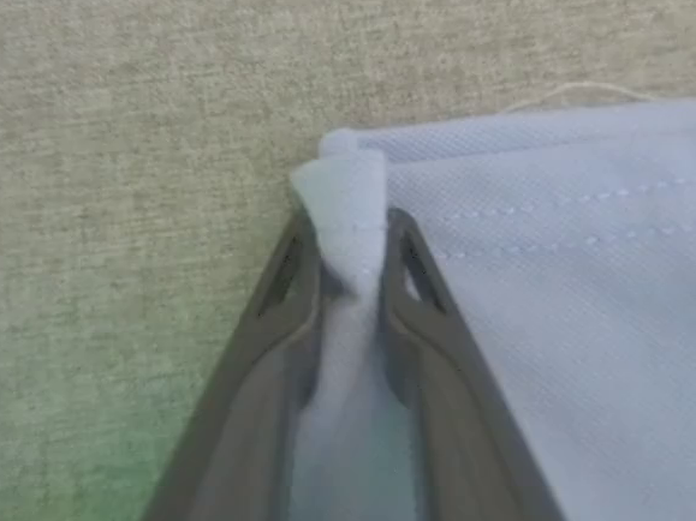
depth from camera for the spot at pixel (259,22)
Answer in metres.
0.095 m.
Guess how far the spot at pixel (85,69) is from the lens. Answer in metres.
0.094 m.
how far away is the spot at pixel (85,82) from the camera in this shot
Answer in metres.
0.094 m.
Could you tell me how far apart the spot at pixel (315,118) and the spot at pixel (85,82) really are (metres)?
0.039 m.
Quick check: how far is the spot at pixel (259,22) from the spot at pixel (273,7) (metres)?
0.004 m.
